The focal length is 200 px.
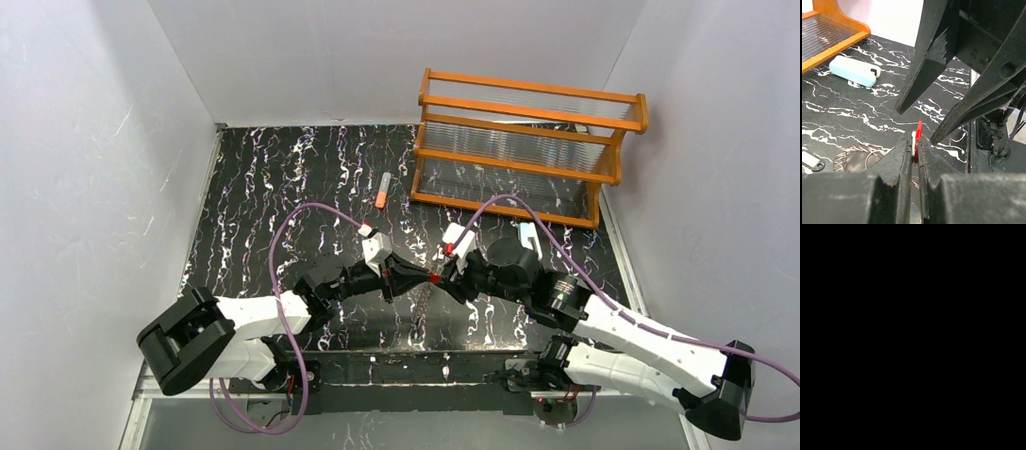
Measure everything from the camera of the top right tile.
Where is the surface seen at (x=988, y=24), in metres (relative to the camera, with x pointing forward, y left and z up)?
(0.139, -0.052, 0.061)

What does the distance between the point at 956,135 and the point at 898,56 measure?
0.956ft

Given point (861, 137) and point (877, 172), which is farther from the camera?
point (861, 137)

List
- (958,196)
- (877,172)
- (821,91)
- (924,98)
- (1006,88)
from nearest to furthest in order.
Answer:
(958,196) < (877,172) < (1006,88) < (821,91) < (924,98)

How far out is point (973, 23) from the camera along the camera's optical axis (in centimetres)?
14.8

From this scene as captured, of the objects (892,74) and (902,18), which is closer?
(892,74)

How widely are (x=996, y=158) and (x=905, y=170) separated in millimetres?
346

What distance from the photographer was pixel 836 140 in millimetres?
337

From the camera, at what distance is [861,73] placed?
0.436 meters

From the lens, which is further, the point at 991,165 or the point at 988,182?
the point at 991,165

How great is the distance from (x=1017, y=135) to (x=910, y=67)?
37.8cm

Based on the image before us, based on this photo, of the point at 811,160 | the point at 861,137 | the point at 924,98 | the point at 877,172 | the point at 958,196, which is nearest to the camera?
the point at 958,196

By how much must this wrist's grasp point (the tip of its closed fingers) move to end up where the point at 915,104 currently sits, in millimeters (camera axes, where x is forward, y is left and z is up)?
(292, -2, 36)

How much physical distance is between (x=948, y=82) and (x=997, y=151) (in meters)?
0.221

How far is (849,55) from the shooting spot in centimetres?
51.9

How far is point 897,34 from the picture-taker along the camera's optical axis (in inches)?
25.47

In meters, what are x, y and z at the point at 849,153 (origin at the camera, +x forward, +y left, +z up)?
(0.321, 0.102, -0.065)

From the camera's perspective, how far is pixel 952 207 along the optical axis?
0.099ft

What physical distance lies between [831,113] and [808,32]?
11.93 inches

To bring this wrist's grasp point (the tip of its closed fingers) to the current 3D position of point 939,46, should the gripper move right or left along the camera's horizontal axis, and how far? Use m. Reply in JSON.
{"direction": "right", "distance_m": 0.019}

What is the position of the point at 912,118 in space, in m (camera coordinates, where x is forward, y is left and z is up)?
(0.410, 0.002, -0.013)

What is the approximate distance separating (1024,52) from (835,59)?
41.6 cm

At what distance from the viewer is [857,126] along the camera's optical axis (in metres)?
0.366

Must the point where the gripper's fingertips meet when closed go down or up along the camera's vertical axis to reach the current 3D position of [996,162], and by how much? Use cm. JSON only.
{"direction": "down", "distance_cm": 7.6}

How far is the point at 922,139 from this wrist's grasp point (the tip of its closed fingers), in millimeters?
21

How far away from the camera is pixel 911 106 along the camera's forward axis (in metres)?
0.432

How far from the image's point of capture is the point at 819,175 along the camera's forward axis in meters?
0.034
